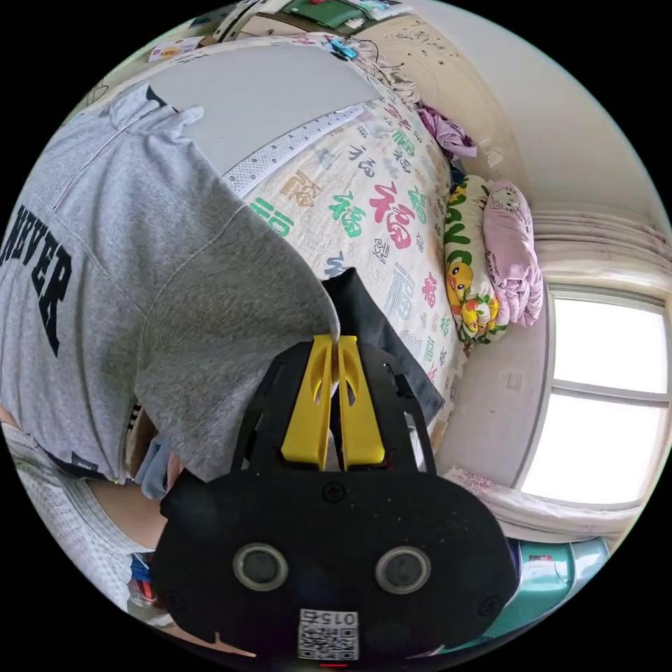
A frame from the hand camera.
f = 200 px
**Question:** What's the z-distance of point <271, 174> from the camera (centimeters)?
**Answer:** 28.8 centimeters

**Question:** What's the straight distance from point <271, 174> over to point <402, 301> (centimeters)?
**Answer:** 49.2 centimeters

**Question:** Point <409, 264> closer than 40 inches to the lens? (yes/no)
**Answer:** yes

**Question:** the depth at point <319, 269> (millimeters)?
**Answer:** 381 millimeters

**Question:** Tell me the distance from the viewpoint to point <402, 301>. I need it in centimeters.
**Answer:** 59.6 centimeters

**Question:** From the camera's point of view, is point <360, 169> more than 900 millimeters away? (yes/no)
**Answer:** no

